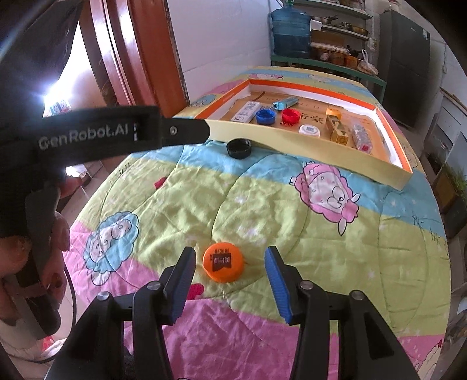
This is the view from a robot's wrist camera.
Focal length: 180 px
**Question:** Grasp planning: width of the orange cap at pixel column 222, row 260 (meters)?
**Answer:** 0.029 meters

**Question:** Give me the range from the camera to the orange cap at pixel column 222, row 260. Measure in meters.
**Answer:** 0.123 meters

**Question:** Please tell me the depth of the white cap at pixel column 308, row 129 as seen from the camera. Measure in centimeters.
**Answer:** 21.0 centimeters

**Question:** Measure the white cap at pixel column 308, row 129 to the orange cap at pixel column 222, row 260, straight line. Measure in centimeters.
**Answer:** 19.8 centimeters

